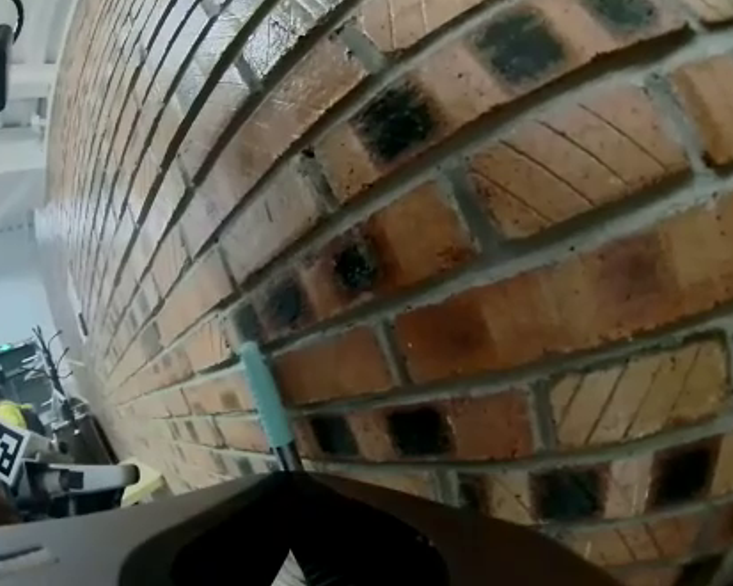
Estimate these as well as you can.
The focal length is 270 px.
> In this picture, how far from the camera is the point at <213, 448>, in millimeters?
331 mm
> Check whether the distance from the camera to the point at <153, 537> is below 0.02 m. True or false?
false
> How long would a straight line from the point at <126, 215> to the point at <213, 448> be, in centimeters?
41.2 cm
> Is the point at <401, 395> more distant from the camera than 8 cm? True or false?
true
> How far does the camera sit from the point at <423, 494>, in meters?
0.179 m
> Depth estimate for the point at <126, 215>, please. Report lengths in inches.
12.6 in
